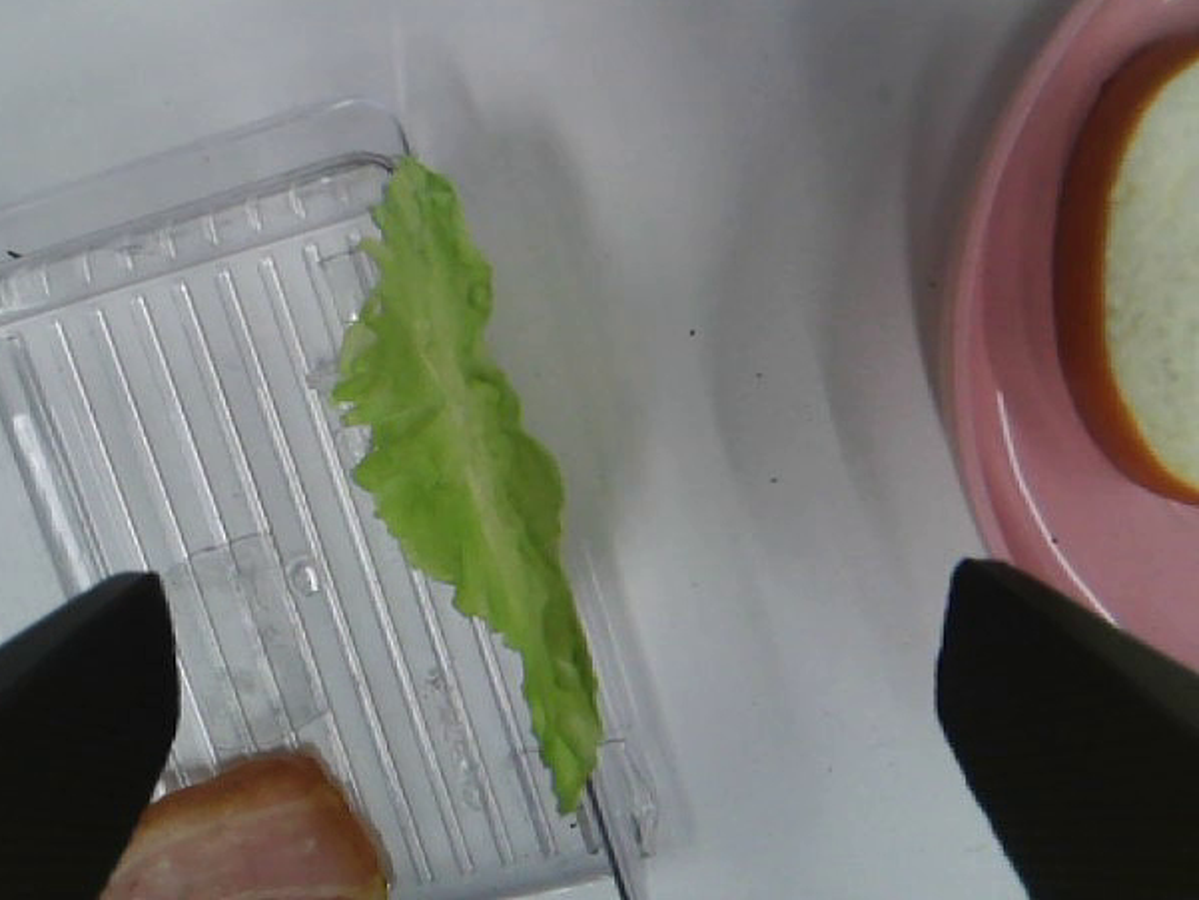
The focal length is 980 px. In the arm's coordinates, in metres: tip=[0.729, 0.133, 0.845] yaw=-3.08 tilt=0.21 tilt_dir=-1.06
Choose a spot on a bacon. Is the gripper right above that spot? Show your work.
Bacon: at (266, 831)
Spot straight below the gripper: (591, 426)
Error right in the picture ≈ -0.078 m
Error up in the picture ≈ -0.104 m
Picture right, in the arm's axes = (cos(yaw), sin(yaw)) = (cos(-3.08), sin(-3.08)) = (-0.998, -0.062)
Picture up, in the arm's axes = (-sin(yaw), cos(yaw)) = (0.062, -0.998)
Move = error right · picture right + error up · picture up = -0.078 · (-0.998, -0.062) + (-0.104) · (0.062, -0.998) = (0.071, 0.109) m
New position = tip + move = (0.729, 0.133) + (0.071, 0.109) = (0.800, 0.242) m
Distance to move = √(0.071² + 0.109²) = 0.130 m
Lined up (within 0.02 m)? 0.130 ≥ 0.02, so no
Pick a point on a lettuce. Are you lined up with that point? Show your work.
Lettuce: at (465, 539)
Spot straight below the gripper: (591, 426)
Error right in the picture ≈ -0.027 m
Error up in the picture ≈ -0.023 m
Picture right, in the arm's axes = (cos(yaw), sin(yaw)) = (cos(-3.08), sin(-3.08)) = (-0.998, -0.062)
Picture up, in the arm's axes = (-sin(yaw), cos(yaw)) = (0.062, -0.998)
Move = error right · picture right + error up · picture up = -0.027 · (-0.998, -0.062) + (-0.023) · (0.062, -0.998) = (0.026, 0.025) m
New position = tip + move = (0.729, 0.133) + (0.026, 0.025) = (0.755, 0.158) m
Distance to move = √(0.026² + 0.025²) = 0.036 m
Lined up (within 0.02 m)? 0.036 ≥ 0.02, so no
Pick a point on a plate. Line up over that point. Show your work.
Plate: at (1116, 545)
Spot straight below the gripper: (591, 426)
Error right in the picture ≈ 0.116 m
Error up in the picture ≈ -0.020 m
Picture right, in the arm's axes = (cos(yaw), sin(yaw)) = (cos(-3.08), sin(-3.08)) = (-0.998, -0.062)
Picture up, in the arm's axes = (-sin(yaw), cos(yaw)) = (0.062, -0.998)
Move = error right · picture right + error up · picture up = 0.116 · (-0.998, -0.062) + (-0.020) · (0.062, -0.998) = (-0.117, 0.013) m
New position = tip + move = (0.729, 0.133) + (-0.117, 0.013) = (0.612, 0.146) m
Distance to move = √((-0.117)² + 0.013²) = 0.118 m
Lined up before the move (within 0.02 m)? 0.118 ≥ 0.02, so no
